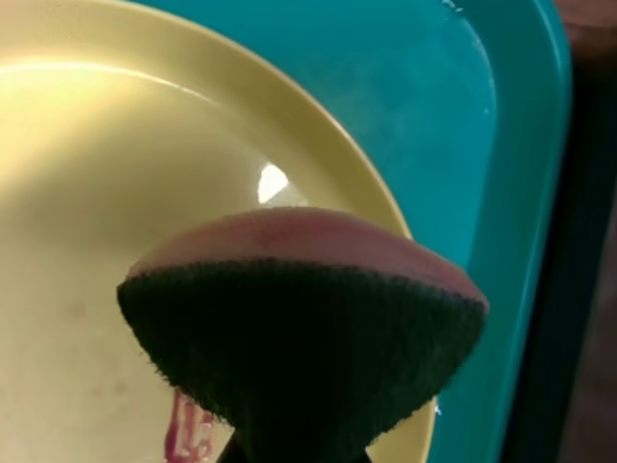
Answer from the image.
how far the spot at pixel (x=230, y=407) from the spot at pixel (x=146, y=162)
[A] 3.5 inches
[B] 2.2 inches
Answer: [A]
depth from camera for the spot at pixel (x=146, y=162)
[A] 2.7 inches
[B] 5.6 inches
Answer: [B]
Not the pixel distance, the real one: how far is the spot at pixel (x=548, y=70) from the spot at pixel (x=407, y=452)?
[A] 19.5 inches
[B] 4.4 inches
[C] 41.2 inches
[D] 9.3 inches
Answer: [B]
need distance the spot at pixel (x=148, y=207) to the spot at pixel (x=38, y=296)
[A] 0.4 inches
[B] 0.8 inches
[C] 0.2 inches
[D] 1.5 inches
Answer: [D]
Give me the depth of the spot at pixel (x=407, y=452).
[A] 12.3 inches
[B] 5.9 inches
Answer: [B]
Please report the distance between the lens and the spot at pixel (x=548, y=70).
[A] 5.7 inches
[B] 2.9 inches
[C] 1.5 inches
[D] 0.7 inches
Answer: [A]
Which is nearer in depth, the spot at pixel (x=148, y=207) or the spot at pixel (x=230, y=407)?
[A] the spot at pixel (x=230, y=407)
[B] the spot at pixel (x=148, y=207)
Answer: [A]
